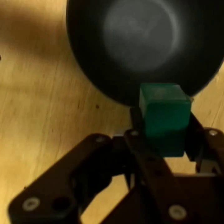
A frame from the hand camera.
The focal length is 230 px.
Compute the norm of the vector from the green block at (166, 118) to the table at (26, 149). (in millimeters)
218 millimeters
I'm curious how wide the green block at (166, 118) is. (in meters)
0.03 meters
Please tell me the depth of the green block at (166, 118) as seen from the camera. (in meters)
Roughly 0.14 meters.
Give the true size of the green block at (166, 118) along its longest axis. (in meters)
0.05 meters.
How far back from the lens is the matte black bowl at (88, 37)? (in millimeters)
The matte black bowl at (88, 37) sits about 268 millimeters away.
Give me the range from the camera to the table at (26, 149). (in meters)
I'd say 0.29 meters.
